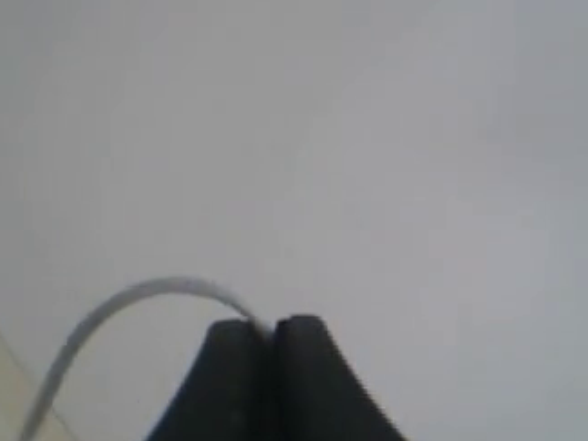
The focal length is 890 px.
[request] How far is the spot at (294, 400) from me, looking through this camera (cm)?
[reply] The spot at (294, 400) appears at a camera distance of 9.6 centimetres.
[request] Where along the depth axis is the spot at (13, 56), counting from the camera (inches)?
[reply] The distance between the lens and the spot at (13, 56) is 32.9 inches.
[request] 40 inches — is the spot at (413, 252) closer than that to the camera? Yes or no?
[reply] Yes.
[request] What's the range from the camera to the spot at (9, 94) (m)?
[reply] The distance between the lens and the spot at (9, 94) is 0.845 metres.
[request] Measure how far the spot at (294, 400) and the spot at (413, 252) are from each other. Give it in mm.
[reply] distance from the spot at (294, 400) to the spot at (413, 252) is roughly 517 millimetres
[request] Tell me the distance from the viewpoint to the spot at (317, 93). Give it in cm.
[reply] Measured from the camera, the spot at (317, 93) is 63.6 centimetres away.
